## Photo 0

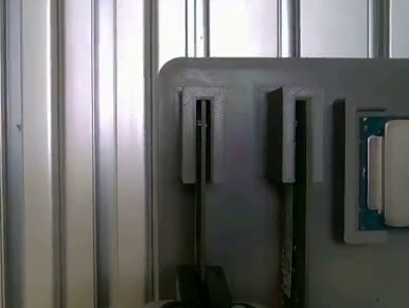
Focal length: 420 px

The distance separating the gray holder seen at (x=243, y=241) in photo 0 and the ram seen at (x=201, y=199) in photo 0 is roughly 3 cm.
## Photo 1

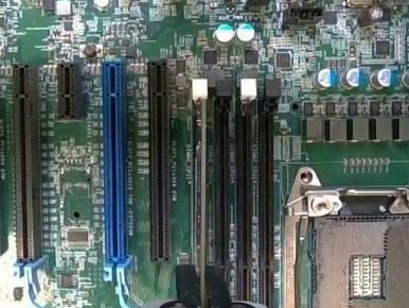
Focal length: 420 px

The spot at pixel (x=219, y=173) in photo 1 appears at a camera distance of 19 cm.
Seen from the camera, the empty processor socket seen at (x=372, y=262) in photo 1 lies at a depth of 20 cm.
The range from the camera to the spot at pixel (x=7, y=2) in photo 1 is 19 cm.
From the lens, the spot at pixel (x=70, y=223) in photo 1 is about 19 cm away.
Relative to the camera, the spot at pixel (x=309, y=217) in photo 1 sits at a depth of 20 cm.
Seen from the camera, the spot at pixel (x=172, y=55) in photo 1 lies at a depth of 19 cm.
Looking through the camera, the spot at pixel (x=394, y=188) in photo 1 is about 20 cm away.
